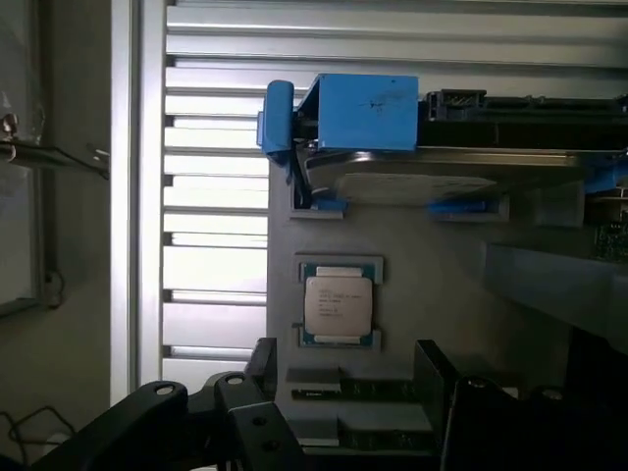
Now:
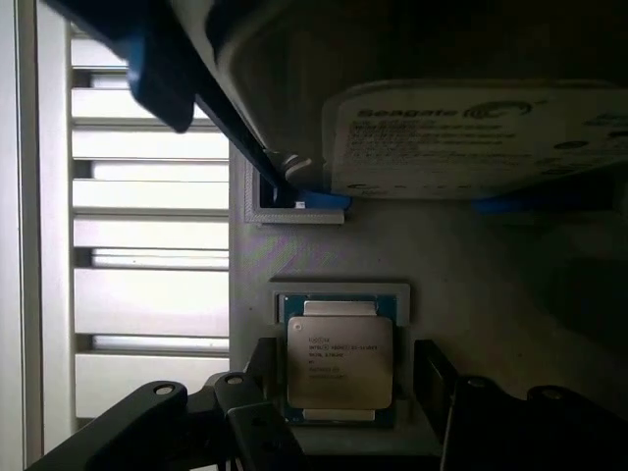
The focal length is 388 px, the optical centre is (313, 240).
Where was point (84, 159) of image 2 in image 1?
[171, 174]
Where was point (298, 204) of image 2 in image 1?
[313, 206]
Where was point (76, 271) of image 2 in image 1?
[164, 248]
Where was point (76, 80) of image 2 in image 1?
[166, 122]
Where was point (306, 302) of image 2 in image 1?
[318, 268]
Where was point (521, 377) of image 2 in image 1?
[454, 318]
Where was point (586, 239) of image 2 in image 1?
[496, 231]
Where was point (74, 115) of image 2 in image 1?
[166, 145]
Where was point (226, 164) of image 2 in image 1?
[266, 178]
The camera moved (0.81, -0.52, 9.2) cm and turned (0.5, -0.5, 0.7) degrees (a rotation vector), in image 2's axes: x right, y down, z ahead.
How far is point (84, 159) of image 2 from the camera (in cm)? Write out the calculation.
Match in image 1: (171, 174)
Lens distortion: small
With the camera's turn undone = (171, 174) rotated by (-0.5, 0.5, -0.7) degrees = (174, 179)
Disparity in x = 174 - 84 = 90 px
Pixels from centre = 174 - 313 = -139 px
Depth = (focal length × move right - pixels from centre × move ahead) / disparity = (388 × 0.81 - (-139) × 9.2) / 90 = (314.28 - (-1278.8)) / 90 = 1593.08 / 90 = 17.7 cm
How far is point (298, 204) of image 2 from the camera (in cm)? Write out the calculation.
Match in image 1: (313, 206)
Lens distortion: small
With the camera's turn undone = (313, 206) rotated by (-0.5, 0.5, -0.7) degrees = (316, 209)
Disparity in x = 316 - 298 = 18 px
Pixels from centre = 316 - 313 = 3 px
Depth = (focal length × move right - pixels from centre × move ahead) / disparity = (388 × 0.81 - 3 × 9.2) / 18 = (314.28 - 27.6) / 18 = 286.68 / 18 = 15.9 cm
